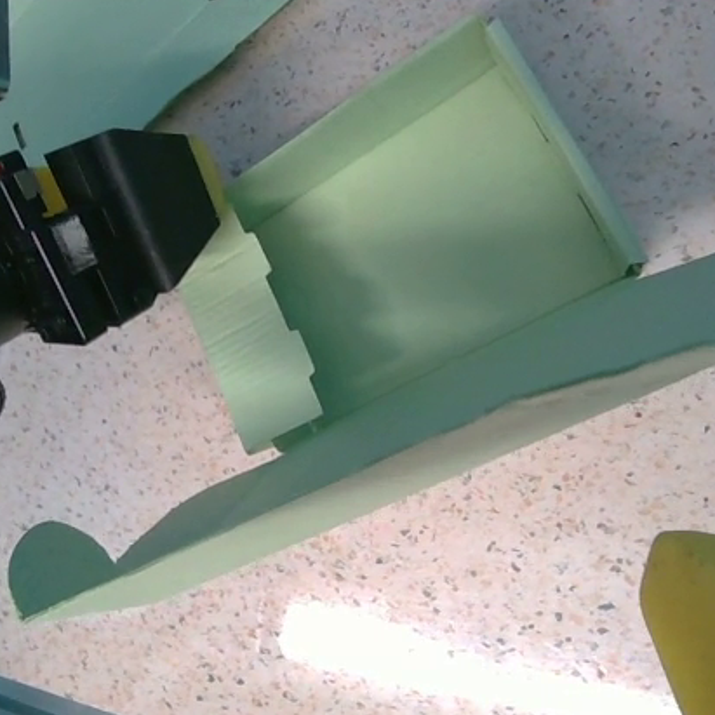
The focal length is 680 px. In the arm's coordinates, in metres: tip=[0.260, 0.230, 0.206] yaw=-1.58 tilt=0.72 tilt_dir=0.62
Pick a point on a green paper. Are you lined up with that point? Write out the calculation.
Green paper: pixel (119, 25)
Where the gripper would land, going straight down: (534, 448)
Offset right in the picture ≈ -0.210 m
Offset up in the picture ≈ 0.226 m
Picture right, in the arm's axes = (cos(yaw), sin(yaw)) = (cos(-1.58), sin(-1.58)) = (-0.009, -1.000)
Picture up, in the arm's axes = (-sin(yaw), cos(yaw)) = (1.000, -0.009)
Move = offset right × picture right + offset up × picture up = -0.210 × (-0.009, -1.000) + 0.226 × (1.000, -0.009) = (0.228, 0.208) m
Goal = tip + move = (0.260, 0.230) + (0.228, 0.208) = (0.488, 0.438) m
Distance to move = √(0.228² + 0.208²) = 0.309 m
Lined up (within 0.02 m)? 0.309 ≥ 0.02, so no
